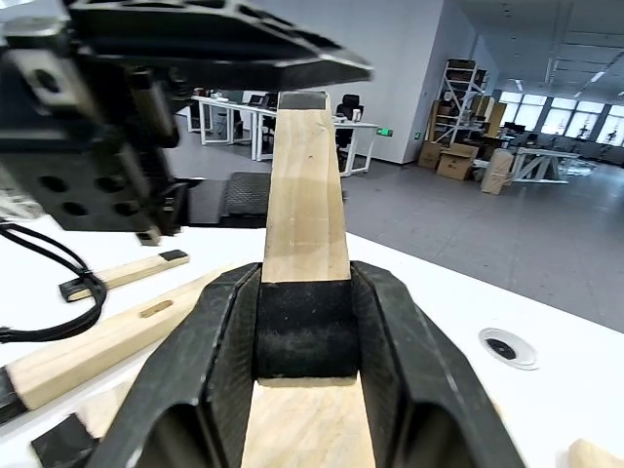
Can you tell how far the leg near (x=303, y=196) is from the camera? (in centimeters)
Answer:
11.7 cm
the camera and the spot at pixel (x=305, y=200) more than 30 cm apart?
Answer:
nope
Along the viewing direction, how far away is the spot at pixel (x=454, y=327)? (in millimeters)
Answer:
337 mm
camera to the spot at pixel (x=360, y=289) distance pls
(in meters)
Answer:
0.084 m
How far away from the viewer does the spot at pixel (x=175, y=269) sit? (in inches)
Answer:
14.6 in
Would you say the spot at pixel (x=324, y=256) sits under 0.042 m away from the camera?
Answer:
nope
